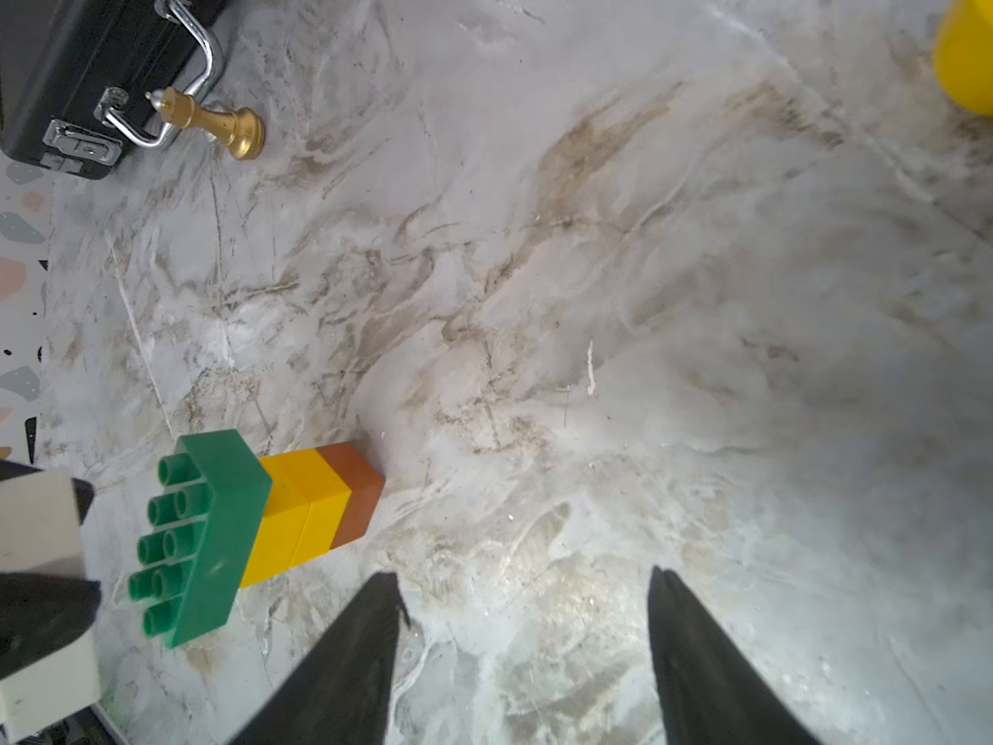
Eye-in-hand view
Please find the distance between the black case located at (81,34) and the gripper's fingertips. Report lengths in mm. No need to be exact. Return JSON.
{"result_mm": 410}
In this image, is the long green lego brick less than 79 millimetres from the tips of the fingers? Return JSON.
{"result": false}
